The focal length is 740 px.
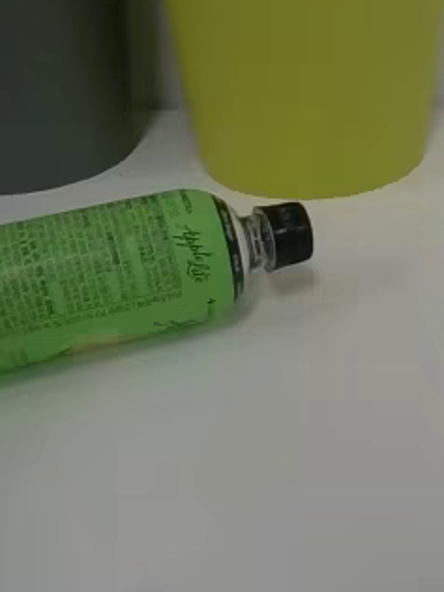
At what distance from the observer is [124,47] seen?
53.2cm

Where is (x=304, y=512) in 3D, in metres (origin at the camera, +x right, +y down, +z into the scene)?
(0.029, 0.077, 0.255)

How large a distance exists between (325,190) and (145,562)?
0.941 feet

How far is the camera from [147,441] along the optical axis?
29.6 centimetres

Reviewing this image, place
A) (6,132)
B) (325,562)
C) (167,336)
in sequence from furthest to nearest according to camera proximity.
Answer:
(6,132) > (167,336) > (325,562)

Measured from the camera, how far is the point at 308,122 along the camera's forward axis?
44.1 centimetres

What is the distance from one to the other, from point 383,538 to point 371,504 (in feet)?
0.052

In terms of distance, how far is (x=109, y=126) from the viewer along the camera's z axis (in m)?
0.536

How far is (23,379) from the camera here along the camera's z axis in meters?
0.341

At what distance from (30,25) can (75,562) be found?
1.107 ft

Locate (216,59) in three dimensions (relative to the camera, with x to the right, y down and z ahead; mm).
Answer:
(-3, -135, 439)

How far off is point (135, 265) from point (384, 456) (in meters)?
0.132

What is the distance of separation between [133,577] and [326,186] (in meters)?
0.293

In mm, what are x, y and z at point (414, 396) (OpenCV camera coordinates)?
(80, 42, 301)

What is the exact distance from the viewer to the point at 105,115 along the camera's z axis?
529 mm

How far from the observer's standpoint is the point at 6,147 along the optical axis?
0.505 meters

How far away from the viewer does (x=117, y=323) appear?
32.8 centimetres

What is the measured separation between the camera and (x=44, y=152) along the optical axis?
511 millimetres

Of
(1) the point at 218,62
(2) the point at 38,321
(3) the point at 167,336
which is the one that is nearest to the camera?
(2) the point at 38,321

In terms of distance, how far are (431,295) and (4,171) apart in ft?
0.997

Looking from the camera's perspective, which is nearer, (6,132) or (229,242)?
(229,242)

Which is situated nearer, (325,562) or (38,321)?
(325,562)
